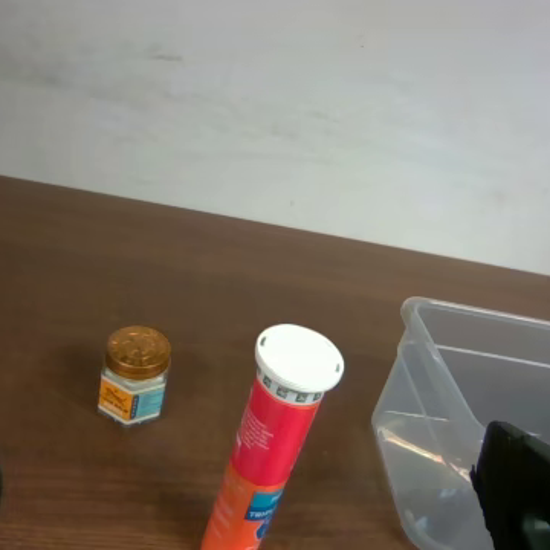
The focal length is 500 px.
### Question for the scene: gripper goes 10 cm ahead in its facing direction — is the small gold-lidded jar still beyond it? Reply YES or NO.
YES.

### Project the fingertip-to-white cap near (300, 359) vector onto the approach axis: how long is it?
7.8 cm.

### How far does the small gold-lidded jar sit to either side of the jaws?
6.3 cm to the left.

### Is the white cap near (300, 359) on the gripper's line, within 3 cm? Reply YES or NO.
NO.

